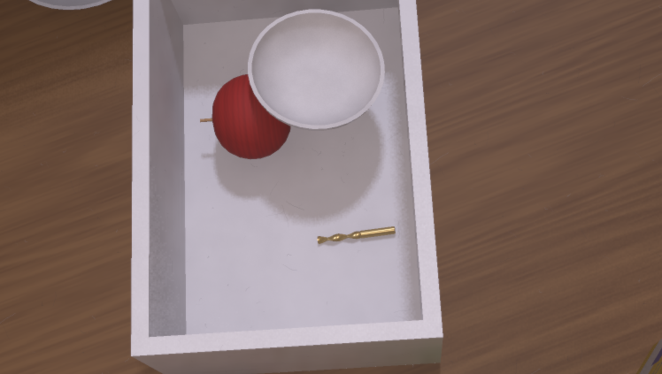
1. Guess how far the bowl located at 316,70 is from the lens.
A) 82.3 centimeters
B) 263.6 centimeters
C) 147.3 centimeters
A)
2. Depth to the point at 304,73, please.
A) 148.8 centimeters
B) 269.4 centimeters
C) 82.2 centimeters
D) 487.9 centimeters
C)
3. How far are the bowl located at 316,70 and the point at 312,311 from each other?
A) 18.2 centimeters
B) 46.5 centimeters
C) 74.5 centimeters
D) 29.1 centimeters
A)
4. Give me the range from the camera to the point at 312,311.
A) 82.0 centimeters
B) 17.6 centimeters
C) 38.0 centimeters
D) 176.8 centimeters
A)
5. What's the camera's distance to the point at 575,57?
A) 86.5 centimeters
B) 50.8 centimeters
A)
